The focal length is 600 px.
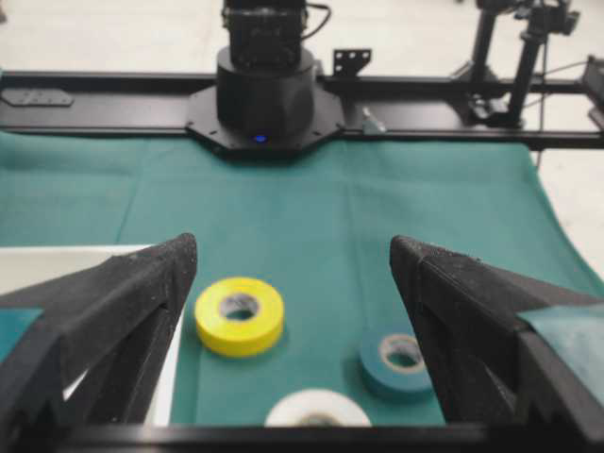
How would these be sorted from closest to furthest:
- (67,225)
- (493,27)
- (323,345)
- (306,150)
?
1. (323,345)
2. (67,225)
3. (306,150)
4. (493,27)

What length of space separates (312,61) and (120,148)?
26.0 centimetres

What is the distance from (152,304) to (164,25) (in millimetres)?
3340

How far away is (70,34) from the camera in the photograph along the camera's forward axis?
307.9 cm

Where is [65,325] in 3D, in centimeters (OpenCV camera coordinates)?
(-3.5, 1.6, 9.3)

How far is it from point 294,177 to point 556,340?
618 millimetres

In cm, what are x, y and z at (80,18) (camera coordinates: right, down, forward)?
(-115.8, -111.6, 327.0)

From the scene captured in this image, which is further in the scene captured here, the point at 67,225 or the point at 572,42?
the point at 572,42

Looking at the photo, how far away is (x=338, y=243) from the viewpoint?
61.6cm

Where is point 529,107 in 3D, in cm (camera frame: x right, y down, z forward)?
(35.3, -17.1, 89.0)

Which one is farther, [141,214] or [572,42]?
[572,42]

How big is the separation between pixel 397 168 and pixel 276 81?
0.18 m

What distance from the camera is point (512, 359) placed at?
0.10 m

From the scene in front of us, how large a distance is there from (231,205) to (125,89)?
13.59 inches

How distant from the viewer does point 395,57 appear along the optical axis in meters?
2.89

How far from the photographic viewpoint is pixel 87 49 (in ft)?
9.59

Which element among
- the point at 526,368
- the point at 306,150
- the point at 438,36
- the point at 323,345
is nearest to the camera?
the point at 526,368

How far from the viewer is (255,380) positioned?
0.47m

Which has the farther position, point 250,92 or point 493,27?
point 493,27

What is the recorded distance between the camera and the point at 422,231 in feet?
2.08

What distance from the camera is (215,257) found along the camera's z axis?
1.940 feet

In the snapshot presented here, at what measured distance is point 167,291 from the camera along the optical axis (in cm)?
13.8

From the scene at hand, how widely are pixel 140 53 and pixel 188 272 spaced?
9.736 feet
